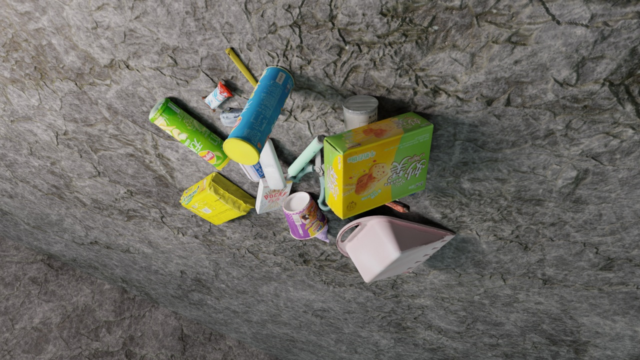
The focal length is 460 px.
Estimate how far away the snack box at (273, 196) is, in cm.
126.6
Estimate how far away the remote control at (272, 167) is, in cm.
115.0
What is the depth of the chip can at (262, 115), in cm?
89.9
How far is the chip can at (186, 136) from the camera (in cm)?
114.8
